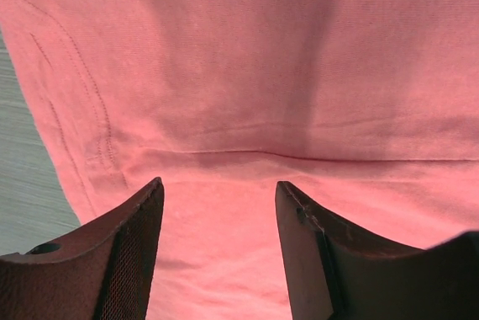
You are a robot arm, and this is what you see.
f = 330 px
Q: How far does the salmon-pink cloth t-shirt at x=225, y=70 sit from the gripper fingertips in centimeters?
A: The fingertips are 5.4 cm from the salmon-pink cloth t-shirt.
